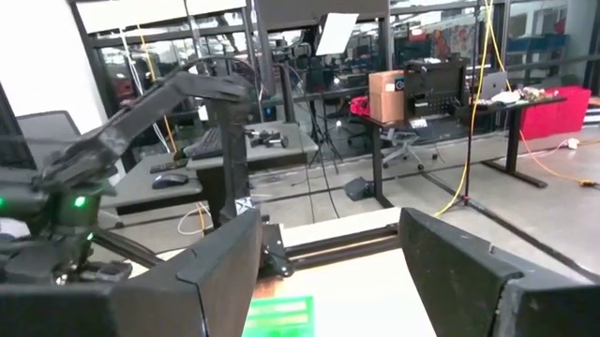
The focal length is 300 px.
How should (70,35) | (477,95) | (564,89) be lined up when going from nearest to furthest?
(477,95) < (70,35) < (564,89)

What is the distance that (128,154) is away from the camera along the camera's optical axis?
3491 millimetres

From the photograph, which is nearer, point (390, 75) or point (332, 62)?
point (390, 75)

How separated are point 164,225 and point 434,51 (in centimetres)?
359.2

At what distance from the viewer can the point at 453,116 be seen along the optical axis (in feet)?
7.36

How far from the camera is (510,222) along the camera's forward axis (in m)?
2.21

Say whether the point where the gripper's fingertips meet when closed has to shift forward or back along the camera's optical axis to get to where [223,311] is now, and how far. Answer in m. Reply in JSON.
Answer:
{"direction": "back", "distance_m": 0.039}

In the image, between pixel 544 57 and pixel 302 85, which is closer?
pixel 302 85

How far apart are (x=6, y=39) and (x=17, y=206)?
10.907ft

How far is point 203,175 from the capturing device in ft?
3.41

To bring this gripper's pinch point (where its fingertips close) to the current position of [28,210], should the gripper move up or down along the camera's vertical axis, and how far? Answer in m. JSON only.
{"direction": "down", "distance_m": 0.036}

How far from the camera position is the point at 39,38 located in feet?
9.21

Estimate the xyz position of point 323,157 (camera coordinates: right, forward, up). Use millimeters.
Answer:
(223, 3771, 130)

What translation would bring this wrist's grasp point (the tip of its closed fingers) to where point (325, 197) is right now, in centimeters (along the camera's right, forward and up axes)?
(18.3, 284.8, -26.1)

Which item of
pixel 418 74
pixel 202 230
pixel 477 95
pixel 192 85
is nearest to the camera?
pixel 192 85

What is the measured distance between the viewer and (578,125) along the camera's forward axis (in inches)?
144.01

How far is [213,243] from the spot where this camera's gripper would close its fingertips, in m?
0.05

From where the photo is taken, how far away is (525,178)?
280.5 centimetres

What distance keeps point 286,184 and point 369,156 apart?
1172 millimetres

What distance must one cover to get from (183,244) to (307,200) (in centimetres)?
114.7

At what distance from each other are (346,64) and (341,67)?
0.07m

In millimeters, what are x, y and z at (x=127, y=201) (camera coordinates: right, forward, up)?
(-606, 1023, -114)

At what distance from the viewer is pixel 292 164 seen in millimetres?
1070

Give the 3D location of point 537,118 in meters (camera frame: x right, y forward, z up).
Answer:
(2.738, 3.557, 0.589)

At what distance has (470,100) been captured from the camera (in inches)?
90.13

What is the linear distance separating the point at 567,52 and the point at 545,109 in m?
1.03

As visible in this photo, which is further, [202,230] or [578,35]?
[578,35]
